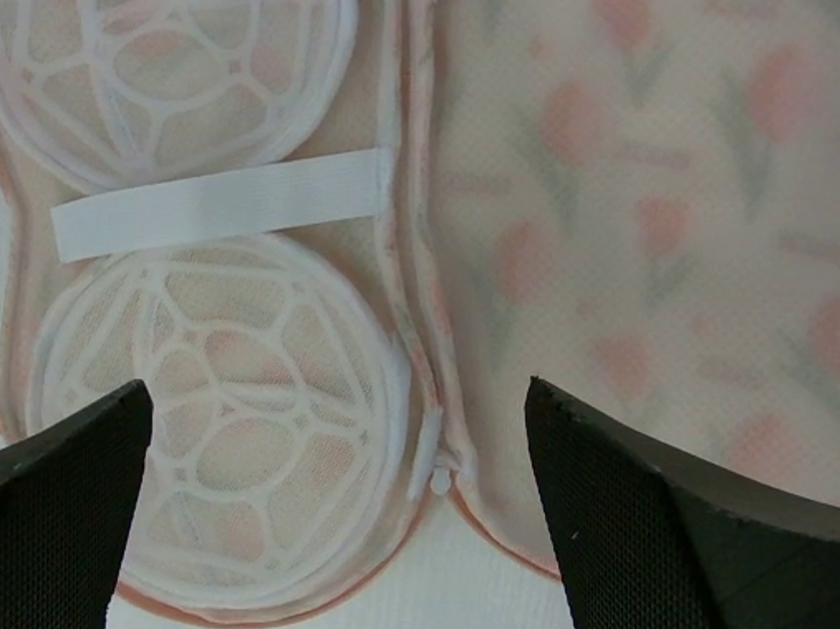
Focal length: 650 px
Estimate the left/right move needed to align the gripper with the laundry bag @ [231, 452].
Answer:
Left: 4.4 cm
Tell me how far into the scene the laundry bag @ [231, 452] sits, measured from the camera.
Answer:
26.9 cm
